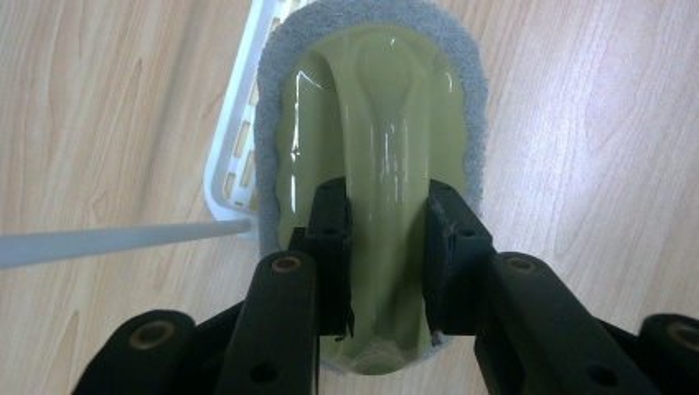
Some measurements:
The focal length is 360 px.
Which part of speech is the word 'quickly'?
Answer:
The word 'quickly' is an adverb.
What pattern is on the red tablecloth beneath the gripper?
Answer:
There is no red tablecloth; the surface is bare, pale brown wood grain.
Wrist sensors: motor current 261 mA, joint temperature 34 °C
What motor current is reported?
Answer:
The reported motor current is 261 mA.
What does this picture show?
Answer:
A black gripper holds a scrubber with an olive green handle and a grey pad, above a wood-grain surface where a white slotted object is partly visible.
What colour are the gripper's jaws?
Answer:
Black
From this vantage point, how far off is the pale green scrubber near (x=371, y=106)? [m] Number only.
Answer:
0.092
